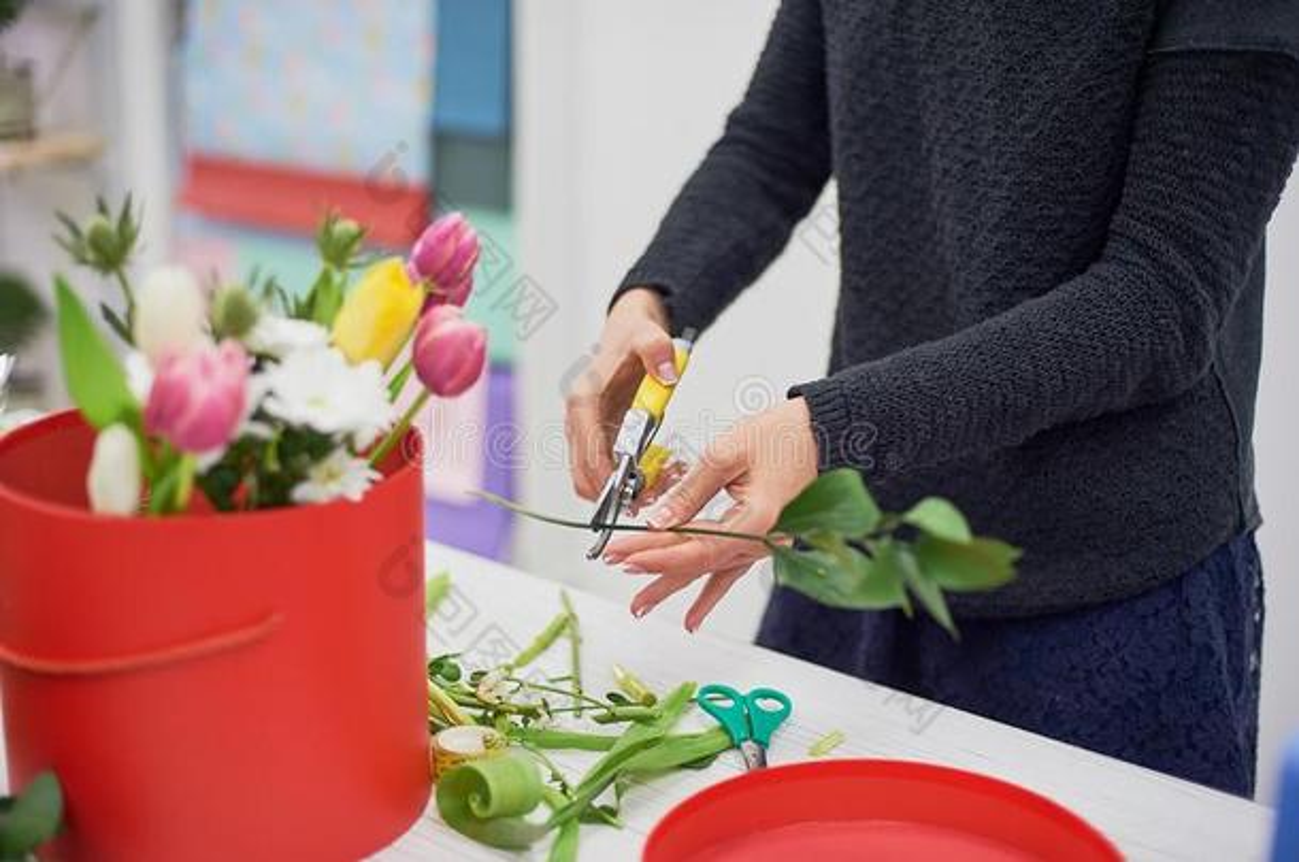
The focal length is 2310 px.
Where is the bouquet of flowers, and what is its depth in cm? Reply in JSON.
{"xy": [260, 369], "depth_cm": 144.3}
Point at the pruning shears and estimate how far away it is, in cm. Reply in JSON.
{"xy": [637, 448], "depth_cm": 170.5}
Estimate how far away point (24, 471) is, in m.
1.533
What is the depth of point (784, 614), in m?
2.095
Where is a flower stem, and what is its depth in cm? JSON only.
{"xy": [620, 526], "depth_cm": 165.4}
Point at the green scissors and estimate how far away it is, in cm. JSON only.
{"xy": [746, 718], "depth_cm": 168.2}
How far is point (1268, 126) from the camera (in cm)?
167.3
